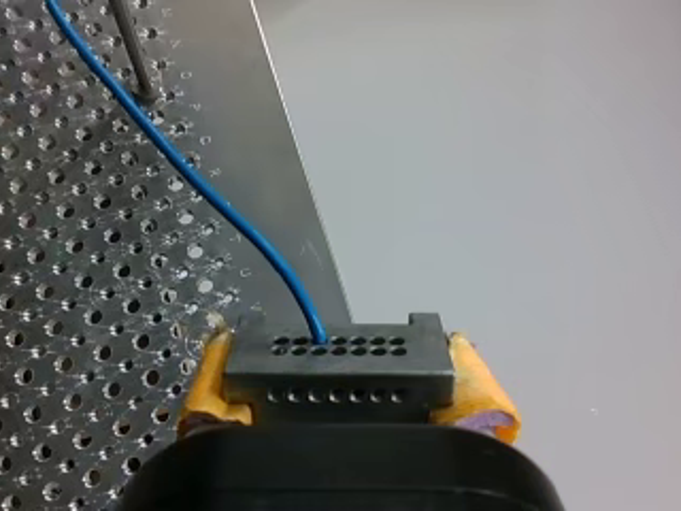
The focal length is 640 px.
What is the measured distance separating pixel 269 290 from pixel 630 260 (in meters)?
0.235

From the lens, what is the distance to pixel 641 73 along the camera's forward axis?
2.456 ft

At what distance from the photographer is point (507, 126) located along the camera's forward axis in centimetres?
55.1

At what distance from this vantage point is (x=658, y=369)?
15.27 inches

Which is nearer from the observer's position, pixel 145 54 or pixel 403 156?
pixel 145 54

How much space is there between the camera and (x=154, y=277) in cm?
34.4

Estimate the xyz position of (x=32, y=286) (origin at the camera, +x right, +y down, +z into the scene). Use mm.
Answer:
(-162, 16, 335)

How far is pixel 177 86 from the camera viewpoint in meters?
0.369

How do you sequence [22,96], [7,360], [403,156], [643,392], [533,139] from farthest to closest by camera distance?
[533,139] > [403,156] > [643,392] > [22,96] > [7,360]

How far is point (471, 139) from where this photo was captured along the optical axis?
525mm

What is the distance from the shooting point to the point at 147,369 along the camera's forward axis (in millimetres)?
334

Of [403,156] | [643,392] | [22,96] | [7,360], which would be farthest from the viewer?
[403,156]

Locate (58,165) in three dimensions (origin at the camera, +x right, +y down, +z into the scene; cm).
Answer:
(-15.4, -4.9, 35.0)

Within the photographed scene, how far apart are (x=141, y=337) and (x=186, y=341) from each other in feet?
0.080

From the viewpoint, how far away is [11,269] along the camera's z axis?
336mm

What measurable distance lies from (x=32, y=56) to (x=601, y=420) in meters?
0.385

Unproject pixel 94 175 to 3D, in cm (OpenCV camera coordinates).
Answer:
(-13.5, -4.4, 35.2)

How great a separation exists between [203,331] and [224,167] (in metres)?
0.093

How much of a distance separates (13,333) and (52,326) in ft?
0.061

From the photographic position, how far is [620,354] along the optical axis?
38.5cm

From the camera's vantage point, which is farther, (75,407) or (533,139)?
(533,139)

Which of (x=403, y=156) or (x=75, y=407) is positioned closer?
(x=75, y=407)

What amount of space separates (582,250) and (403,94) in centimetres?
22.1
